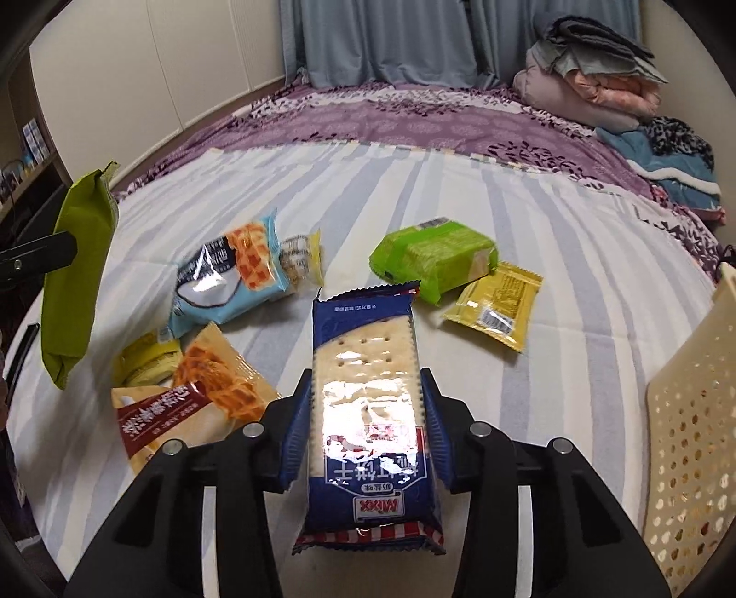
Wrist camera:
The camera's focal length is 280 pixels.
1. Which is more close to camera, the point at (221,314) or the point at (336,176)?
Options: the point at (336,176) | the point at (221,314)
the point at (221,314)
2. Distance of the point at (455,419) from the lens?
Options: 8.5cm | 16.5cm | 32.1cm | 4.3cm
8.5cm
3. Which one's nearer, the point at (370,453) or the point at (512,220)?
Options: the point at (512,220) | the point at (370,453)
the point at (370,453)
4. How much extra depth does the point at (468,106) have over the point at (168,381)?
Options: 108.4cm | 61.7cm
61.7cm
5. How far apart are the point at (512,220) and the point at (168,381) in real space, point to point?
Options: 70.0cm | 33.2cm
33.2cm
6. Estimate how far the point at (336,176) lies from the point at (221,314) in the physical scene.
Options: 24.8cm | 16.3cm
24.8cm
